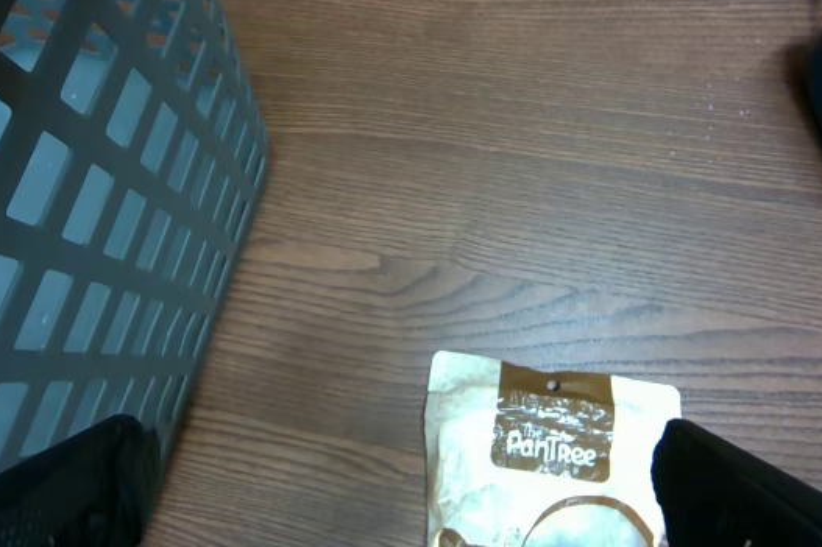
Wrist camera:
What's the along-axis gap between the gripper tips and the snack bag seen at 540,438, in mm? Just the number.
166

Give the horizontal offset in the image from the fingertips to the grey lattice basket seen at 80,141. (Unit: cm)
10.0 left

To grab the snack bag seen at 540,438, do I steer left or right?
right

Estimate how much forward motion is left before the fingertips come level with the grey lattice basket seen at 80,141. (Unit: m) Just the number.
0.094

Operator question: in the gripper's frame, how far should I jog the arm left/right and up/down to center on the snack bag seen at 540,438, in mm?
94 right, 163 down

